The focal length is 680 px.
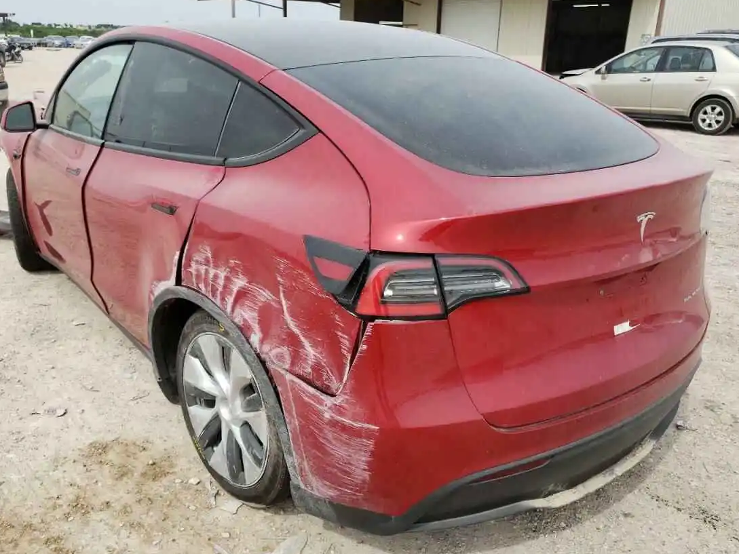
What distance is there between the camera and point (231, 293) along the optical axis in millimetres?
2142

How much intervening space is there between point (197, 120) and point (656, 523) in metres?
2.20

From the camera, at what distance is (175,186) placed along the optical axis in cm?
245

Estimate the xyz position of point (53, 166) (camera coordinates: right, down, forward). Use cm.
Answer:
(-165, -58, 353)

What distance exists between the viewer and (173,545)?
7.38 feet

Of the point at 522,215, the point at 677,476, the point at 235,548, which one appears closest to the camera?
the point at 522,215

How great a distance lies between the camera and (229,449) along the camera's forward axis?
2.37m

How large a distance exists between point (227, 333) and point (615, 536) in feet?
4.91

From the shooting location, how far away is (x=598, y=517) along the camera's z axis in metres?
2.43

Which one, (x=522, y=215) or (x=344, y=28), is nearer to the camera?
(x=522, y=215)

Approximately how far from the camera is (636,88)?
12440 mm

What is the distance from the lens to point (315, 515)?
6.72ft

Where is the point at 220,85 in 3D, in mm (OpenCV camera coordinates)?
(-534, -686, 2444)

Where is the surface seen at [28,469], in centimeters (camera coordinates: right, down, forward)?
(-133, 75, 261)

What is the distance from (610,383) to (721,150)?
9779 mm

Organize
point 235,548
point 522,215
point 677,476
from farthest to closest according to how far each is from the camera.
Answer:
point 677,476 → point 235,548 → point 522,215

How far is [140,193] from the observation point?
8.60 ft

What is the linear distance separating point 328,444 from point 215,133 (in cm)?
118

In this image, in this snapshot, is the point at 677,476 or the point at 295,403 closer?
the point at 295,403

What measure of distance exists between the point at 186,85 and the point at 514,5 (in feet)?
68.3

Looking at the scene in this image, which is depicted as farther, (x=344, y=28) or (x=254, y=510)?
(x=344, y=28)

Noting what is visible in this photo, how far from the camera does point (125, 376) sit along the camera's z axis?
131 inches

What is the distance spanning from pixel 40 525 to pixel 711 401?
2.89 metres
